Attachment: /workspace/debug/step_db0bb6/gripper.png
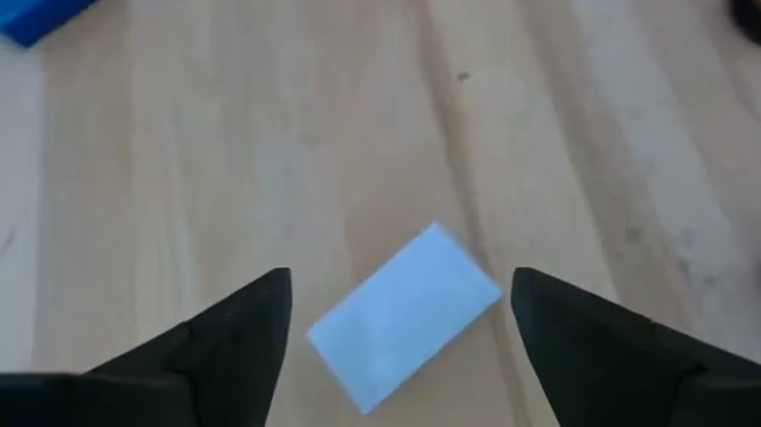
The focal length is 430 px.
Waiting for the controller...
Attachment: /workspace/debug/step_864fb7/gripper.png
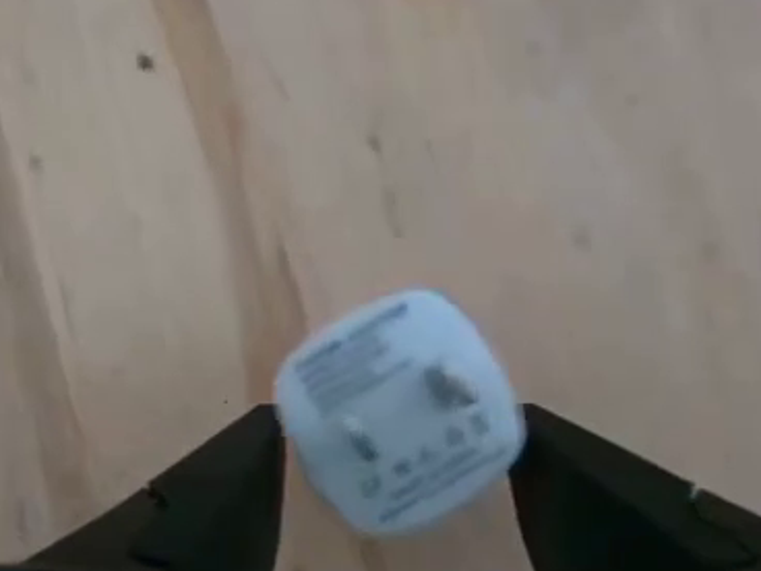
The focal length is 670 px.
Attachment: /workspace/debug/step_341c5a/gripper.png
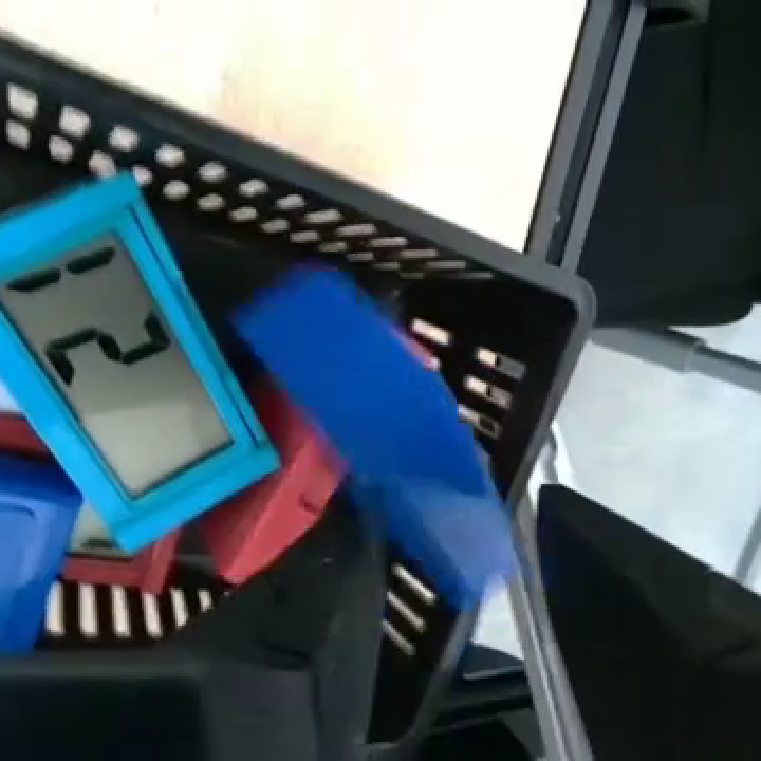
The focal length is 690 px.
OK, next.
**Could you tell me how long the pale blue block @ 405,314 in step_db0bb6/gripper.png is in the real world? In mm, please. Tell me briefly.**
Best guess, 61 millimetres.

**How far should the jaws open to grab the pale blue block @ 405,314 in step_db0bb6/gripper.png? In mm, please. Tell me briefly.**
Somewhere near 34 millimetres.

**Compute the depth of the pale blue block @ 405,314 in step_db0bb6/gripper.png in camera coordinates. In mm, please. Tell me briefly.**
Approximately 147 millimetres.

